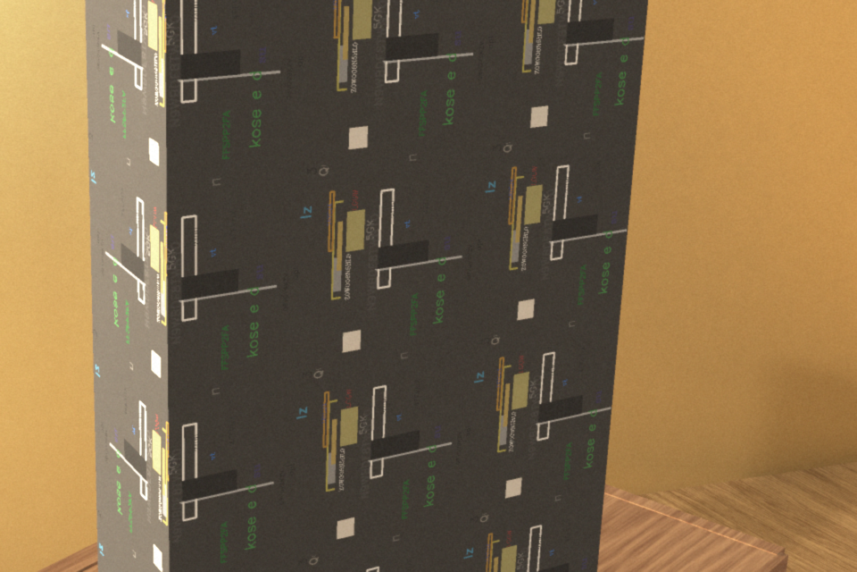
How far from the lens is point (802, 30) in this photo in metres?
3.876

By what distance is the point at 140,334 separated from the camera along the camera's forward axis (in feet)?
1.773

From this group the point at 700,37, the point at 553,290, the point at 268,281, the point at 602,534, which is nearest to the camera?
the point at 268,281

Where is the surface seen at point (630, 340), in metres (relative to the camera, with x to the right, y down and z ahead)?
(0.459, 0.125, 3.987)

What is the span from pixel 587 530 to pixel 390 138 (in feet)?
0.592

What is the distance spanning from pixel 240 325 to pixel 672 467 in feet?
12.151

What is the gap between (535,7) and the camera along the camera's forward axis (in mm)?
552

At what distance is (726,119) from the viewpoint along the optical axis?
3880 mm

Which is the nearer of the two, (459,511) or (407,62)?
(407,62)

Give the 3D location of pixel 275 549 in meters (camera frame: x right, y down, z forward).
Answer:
(-0.049, 0.085, 0.567)

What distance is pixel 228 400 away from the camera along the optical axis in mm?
540

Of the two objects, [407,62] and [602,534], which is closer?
[407,62]

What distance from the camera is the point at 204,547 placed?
1.814ft

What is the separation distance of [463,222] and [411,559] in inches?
4.71

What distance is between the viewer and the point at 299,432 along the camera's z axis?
55.7 cm

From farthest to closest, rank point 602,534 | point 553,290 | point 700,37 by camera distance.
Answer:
point 700,37, point 602,534, point 553,290

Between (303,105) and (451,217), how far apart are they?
6.8 cm

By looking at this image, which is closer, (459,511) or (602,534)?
(459,511)

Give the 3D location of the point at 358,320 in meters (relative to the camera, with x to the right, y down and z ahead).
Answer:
(-0.022, 0.011, 0.555)

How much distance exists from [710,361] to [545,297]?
140.06 inches

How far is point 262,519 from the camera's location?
561mm

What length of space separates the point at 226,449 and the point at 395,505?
0.071 m

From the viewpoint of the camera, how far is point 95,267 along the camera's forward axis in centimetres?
56.7
